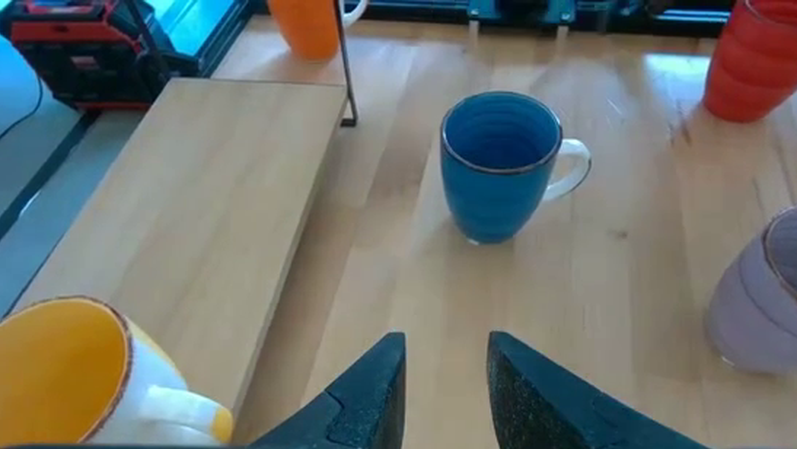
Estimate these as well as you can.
**If the camera turned toward the handle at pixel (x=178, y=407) and badly overshot, from which edge of the view would the handle leave, left or right?**
Right.

**If you slide a sheet of paper down over the printed photo from its top edge, which of the handle or the grey-lavender mug at pixel (x=786, y=303) gets hidden first?**
The grey-lavender mug.

**Printing this photo line by line beginning at the top, would the blue mug at pixel (x=504, y=143) start printing earlier than the handle?**
Yes.

**If a function returns true when its first argument is nearer the camera, does `check(the handle, the blue mug at pixel (x=504, y=143))` return true?**
Yes.

**If the gripper were lined up over the blue mug at pixel (x=504, y=143) but meant to reach the handle, which way should it shift in the image, right or left?**
Left.

**If the gripper was sweeping rightward in the camera view to line up with the blue mug at pixel (x=504, y=143) and stopped now, which describes its error, stopped short or overshot?**
Stopped short.

